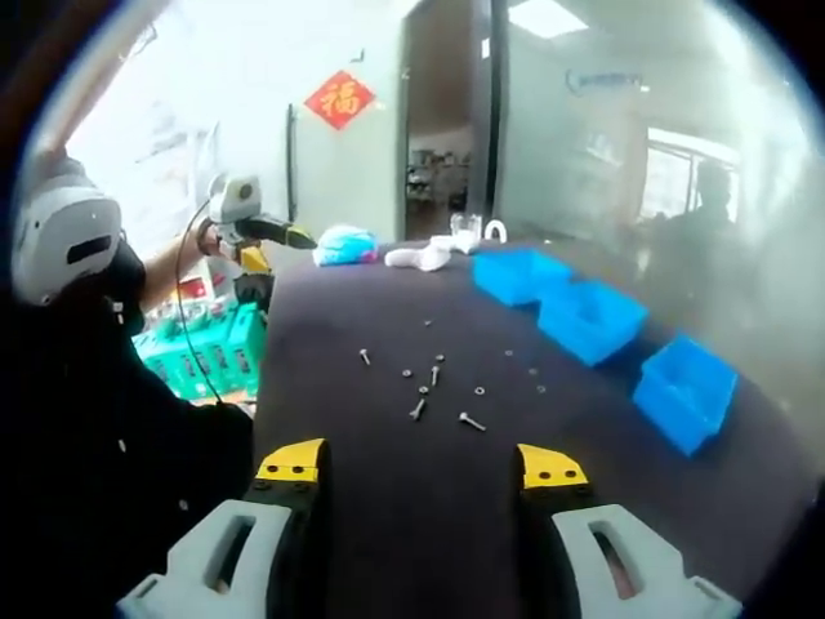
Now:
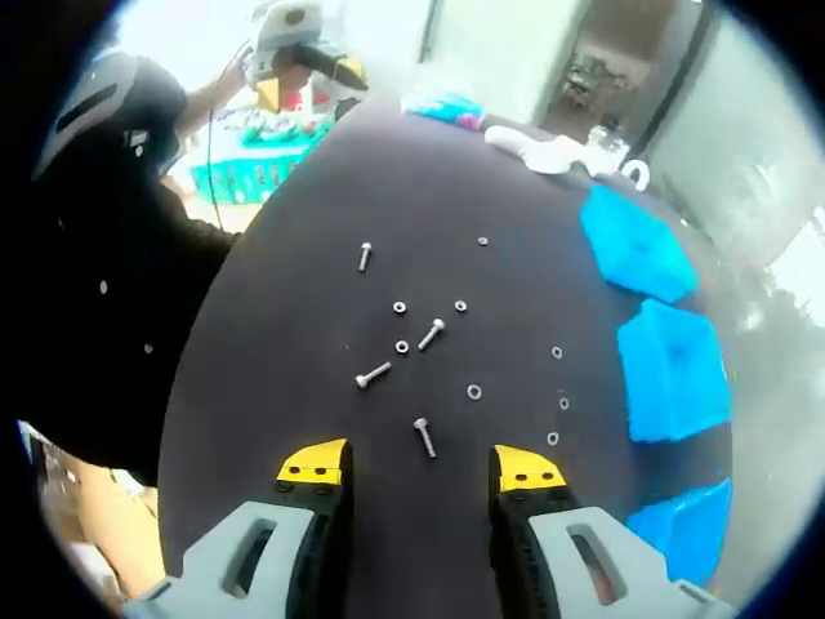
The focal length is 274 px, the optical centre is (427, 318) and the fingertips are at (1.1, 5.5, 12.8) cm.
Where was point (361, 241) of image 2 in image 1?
[358, 350]
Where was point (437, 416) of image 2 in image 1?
[468, 410]
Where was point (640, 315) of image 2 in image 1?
[543, 308]
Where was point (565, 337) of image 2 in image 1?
[509, 343]
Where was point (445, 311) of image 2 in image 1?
[433, 364]
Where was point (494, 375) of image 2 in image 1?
[484, 379]
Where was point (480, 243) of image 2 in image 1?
[426, 324]
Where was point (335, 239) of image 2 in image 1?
[336, 356]
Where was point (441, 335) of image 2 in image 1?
[440, 375]
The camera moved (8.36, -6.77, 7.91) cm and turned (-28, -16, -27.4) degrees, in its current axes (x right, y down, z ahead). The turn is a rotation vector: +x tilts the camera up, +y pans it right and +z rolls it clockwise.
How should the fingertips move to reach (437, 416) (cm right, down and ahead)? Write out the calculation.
Match in image 1: (468, 410)
Lens distortion: small
Without the rotation = (468, 410) rotated by (28, 16, 27.4) degrees = (528, 305)
Disparity in y = 305 - 416 = -111 px
Pixels from centre = 305 - 318 = -13 px
Depth = (focal length × move down - pixels from centre × move ahead) / disparity = (274 × (-6.77) - (-13) × 7.91) / (-111) = (-1854.98 - (-102.83)) / (-111) = -1752.15 / (-111) = 15.8 cm
Right of the camera ≈ 0.6 cm
Down from the camera ≈ 6.0 cm
Offset = (right, down, depth) - fingertips = (0.6, 6.0, 15.8) - (1.1, 5.5, 12.8) = (-0.5, 0.5, 3.0) cm
Between the fingers? no
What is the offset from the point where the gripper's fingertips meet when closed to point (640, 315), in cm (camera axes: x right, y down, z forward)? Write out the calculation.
Match in image 1: (543, 308)
Lens distortion: too large to triangulate
Depth ≈ 18.9 cm
Right of the camera ≈ 18.8 cm
Down from the camera ≈ -0.2 cm
Offset = (right, down, depth) - fingertips = (18.8, -0.2, 18.9) - (1.1, 5.5, 12.8) = (17.7, -5.7, 6.1) cm
Between the fingers? no
